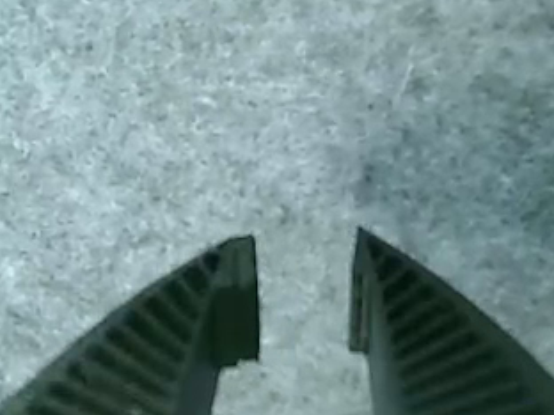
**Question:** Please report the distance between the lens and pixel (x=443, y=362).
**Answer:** 101 mm or so.

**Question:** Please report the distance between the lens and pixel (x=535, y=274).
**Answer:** 136 mm or so.

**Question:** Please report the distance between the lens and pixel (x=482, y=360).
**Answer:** 101 mm or so.

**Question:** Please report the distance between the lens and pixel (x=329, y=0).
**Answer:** 135 mm or so.

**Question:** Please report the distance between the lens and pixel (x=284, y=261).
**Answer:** 150 mm or so.

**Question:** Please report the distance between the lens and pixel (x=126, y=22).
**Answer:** 148 mm or so.

